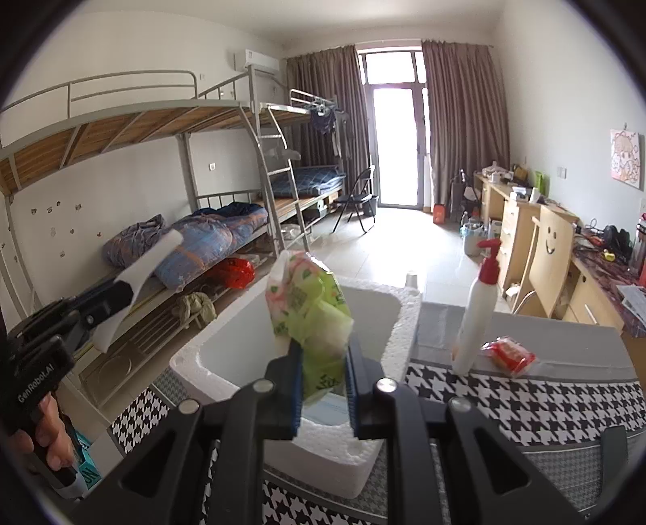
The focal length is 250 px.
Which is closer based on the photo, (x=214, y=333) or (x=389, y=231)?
(x=214, y=333)

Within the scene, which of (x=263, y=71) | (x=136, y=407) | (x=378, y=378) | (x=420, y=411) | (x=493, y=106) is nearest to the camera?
(x=420, y=411)

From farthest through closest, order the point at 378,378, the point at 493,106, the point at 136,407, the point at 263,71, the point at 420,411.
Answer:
the point at 263,71, the point at 493,106, the point at 136,407, the point at 378,378, the point at 420,411

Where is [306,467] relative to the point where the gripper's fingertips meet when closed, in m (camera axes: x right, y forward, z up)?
(-0.013, 0.008, -0.102)

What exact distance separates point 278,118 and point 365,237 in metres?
1.705

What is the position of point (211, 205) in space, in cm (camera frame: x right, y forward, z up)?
(-119.1, 236.3, 74.0)

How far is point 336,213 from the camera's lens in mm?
3496

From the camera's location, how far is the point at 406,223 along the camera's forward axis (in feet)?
10.180

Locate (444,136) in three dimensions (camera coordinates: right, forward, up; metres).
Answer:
(1.665, 2.727, 1.909)

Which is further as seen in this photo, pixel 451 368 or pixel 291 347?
pixel 451 368

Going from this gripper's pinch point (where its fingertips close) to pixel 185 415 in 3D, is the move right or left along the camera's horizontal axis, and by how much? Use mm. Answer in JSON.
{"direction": "left", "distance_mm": 44}

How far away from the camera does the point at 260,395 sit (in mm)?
73

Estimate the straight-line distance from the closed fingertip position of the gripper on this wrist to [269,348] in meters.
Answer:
0.167

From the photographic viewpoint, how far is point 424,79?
2.522 m

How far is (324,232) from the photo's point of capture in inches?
118.96

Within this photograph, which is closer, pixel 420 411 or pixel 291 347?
pixel 420 411

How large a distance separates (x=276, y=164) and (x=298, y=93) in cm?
103.6

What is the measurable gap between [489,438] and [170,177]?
2.662m

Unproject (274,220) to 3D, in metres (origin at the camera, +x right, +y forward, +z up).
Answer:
(-0.367, 1.809, 0.412)

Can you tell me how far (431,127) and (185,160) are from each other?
3.141 meters

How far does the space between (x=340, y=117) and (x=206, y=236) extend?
274.3cm

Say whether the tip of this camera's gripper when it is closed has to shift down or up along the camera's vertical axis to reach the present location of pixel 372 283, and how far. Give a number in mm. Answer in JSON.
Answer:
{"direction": "up", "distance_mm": 28}

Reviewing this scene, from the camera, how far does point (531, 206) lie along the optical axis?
114.5cm

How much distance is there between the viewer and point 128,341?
1.306m

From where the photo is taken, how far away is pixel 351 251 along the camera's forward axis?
8.141 feet

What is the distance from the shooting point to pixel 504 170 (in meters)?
2.082

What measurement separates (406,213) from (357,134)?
138.4cm
